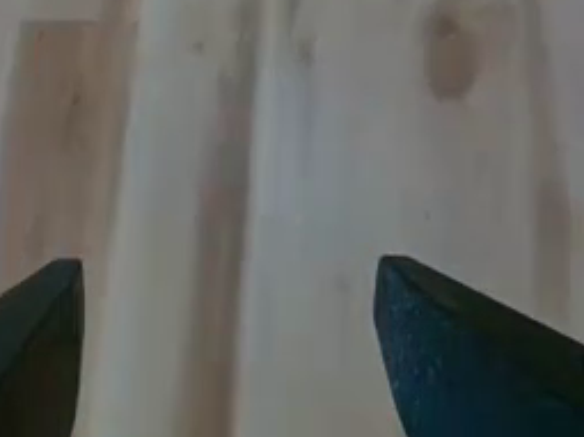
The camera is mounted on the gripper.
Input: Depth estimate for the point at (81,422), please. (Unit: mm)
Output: 227 millimeters.
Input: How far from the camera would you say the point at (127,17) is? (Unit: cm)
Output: 26.2 centimeters.
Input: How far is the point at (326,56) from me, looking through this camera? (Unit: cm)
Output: 26.0 centimeters.
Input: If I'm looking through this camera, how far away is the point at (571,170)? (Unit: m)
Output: 0.253 meters.
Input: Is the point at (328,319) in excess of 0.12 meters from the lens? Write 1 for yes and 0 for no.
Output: 1
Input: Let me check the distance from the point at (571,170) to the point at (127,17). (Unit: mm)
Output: 159 millimeters.
